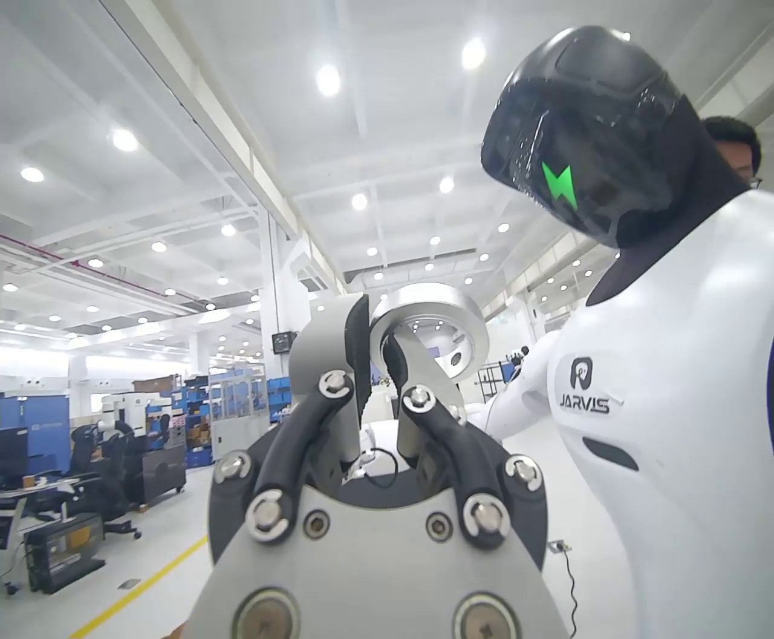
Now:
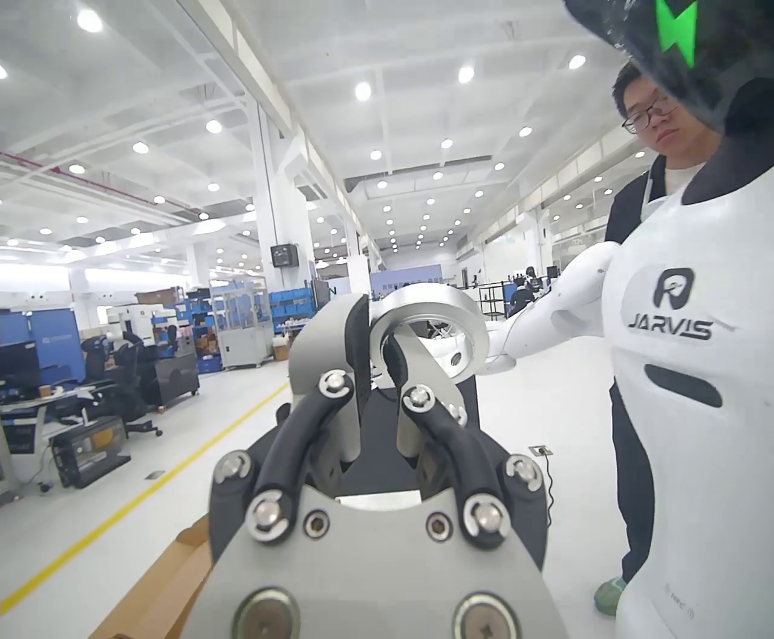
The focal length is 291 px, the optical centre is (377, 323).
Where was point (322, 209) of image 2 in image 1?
[323, 299]
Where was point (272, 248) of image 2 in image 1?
[273, 335]
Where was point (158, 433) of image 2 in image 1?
[137, 535]
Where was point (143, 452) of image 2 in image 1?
[119, 557]
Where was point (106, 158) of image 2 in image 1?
[125, 254]
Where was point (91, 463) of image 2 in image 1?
[63, 566]
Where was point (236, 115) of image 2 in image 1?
[249, 221]
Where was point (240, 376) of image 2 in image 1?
hidden
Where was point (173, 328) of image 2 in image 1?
[166, 417]
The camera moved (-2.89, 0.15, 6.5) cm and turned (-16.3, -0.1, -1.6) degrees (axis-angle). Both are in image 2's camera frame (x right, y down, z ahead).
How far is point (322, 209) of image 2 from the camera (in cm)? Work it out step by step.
Match in image 1: (323, 299)
Lens distortion: small
With the camera's turn undone = (323, 299) rotated by (16.3, 0.1, 1.6) degrees = (322, 210)
Parallax in y = 210 - 209 = 1 px, too small to triangulate
Estimated depth ≈ 753.9 cm
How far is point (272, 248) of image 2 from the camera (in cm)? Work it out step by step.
Match in image 1: (273, 335)
Lens distortion: small
With the camera's turn undone = (273, 335) rotated by (16.3, 0.1, 1.6) degrees = (271, 248)
Parallax in x = 271 - 272 = -1 px, too small to triangulate
Estimated depth ≈ 559.6 cm
